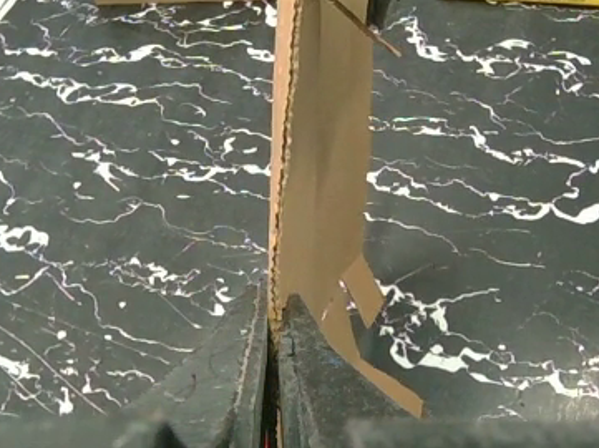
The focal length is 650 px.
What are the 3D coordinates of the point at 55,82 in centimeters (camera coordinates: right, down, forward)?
(-23.3, -13.6, 61.5)

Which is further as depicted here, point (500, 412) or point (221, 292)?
point (221, 292)

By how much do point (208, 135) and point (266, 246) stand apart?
126 mm

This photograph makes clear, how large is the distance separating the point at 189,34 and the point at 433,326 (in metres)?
0.373

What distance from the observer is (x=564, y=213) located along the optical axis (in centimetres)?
49.4

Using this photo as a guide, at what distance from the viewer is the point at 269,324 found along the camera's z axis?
125 mm

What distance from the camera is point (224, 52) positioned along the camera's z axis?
61.6cm

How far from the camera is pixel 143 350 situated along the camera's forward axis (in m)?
0.462

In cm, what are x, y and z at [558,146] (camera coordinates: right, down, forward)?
(20.8, -6.2, 52.7)

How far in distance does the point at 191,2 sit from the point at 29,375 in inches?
15.68

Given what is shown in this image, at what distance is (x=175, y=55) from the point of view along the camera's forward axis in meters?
0.621

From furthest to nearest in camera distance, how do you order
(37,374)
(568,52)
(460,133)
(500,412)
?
(568,52), (460,133), (37,374), (500,412)

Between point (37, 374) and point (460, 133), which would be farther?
point (460, 133)

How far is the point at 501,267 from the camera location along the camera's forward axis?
474 mm

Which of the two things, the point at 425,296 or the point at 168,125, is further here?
the point at 168,125

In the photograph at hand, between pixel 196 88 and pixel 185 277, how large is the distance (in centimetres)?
19.5

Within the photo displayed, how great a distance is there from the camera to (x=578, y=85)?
1.837 feet

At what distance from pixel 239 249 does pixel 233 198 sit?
0.049 m

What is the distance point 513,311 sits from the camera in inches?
17.93

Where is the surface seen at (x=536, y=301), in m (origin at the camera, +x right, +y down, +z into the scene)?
(0.166, 0.054, 0.458)

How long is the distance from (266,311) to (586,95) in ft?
1.665

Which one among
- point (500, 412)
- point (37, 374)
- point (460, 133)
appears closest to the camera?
point (500, 412)

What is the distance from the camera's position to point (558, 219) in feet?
1.613
